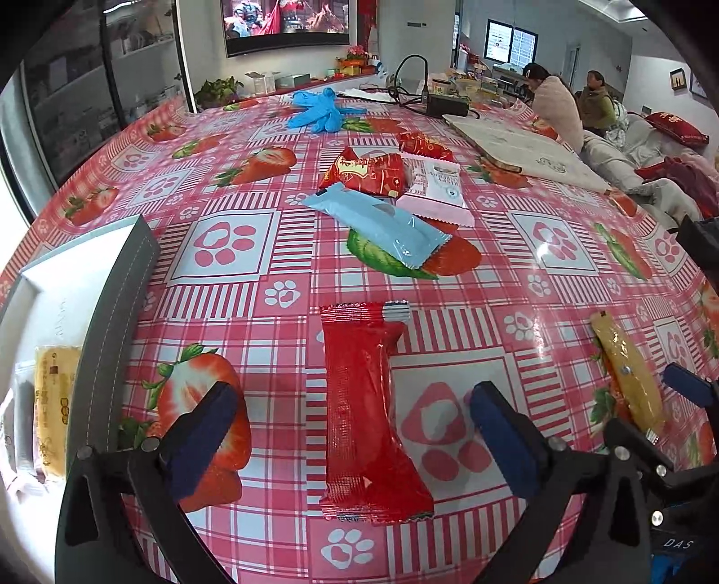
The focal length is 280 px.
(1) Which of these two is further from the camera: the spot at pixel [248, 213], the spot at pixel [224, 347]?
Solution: The spot at pixel [248, 213]
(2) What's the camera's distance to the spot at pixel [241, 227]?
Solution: Approx. 17.6 centimetres
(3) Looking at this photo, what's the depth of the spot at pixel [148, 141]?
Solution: Approx. 32.2 centimetres
